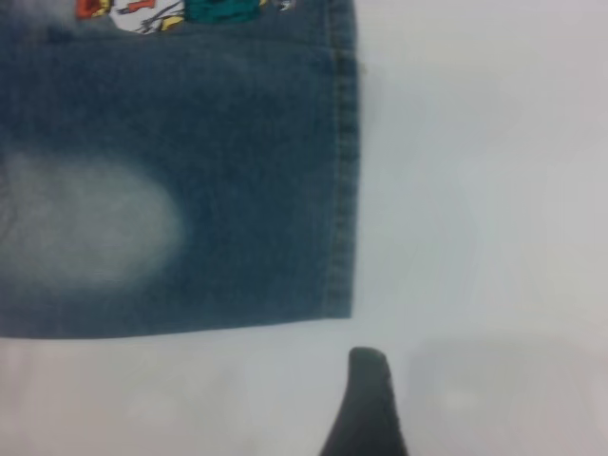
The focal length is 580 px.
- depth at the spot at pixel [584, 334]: 37.3 cm
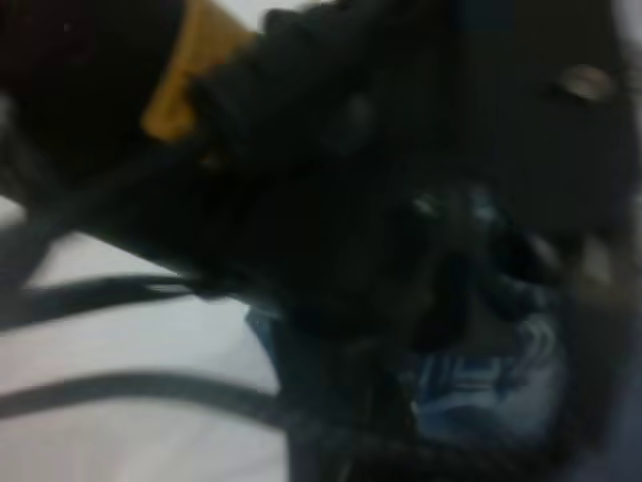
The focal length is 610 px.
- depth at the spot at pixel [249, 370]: 44.8 cm
